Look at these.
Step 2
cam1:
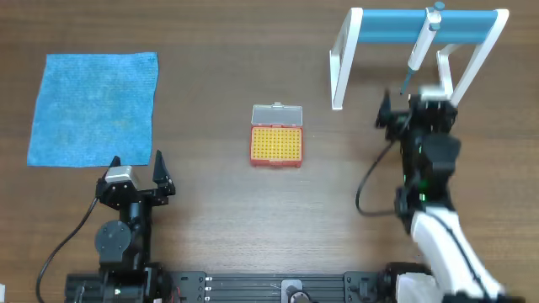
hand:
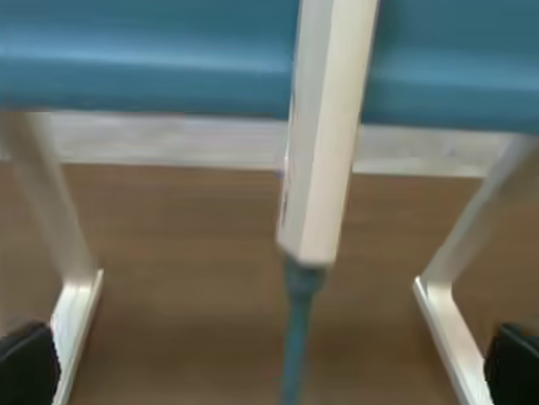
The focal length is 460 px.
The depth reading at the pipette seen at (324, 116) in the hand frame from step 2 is 14.3cm.
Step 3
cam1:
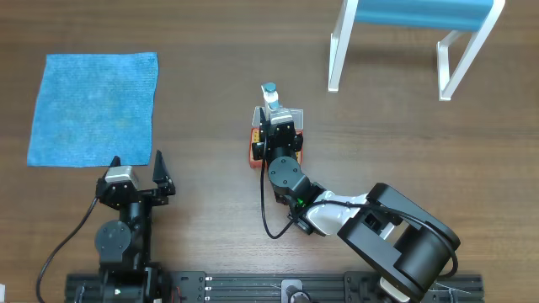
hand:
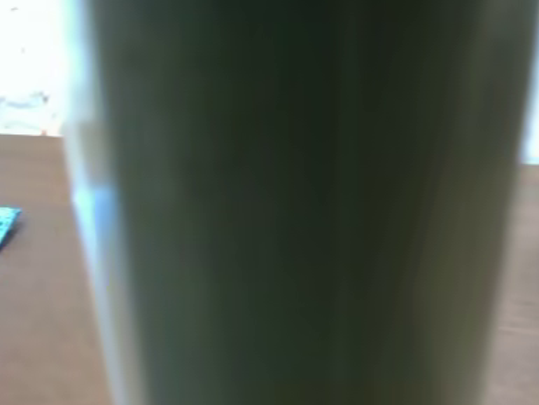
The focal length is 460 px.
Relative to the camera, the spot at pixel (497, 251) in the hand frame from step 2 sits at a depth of 45.6cm.
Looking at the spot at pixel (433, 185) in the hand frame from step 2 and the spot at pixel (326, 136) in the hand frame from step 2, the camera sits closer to the spot at pixel (326, 136) in the hand frame from step 2.
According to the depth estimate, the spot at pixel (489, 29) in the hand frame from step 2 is 15.3cm from the camera.
